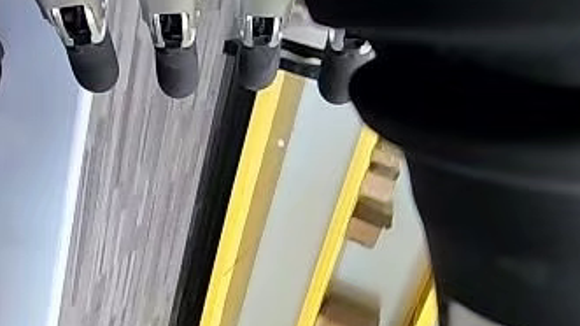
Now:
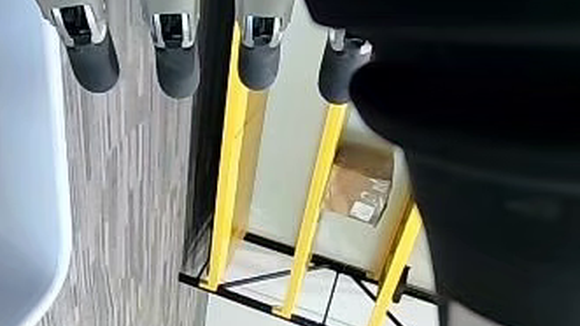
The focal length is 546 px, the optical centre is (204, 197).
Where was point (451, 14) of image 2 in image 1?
on the gripper
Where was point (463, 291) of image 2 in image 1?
on the gripper
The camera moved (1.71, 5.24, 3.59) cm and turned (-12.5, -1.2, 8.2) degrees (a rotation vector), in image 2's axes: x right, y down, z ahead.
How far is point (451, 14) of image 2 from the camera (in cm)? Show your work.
Match in image 1: it moves with the camera, so can't triangulate
Depth by eye: about 5.2 cm
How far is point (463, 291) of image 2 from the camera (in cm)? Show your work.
Match in image 1: it moves with the camera, so can't triangulate
Depth by eye: about 6.4 cm
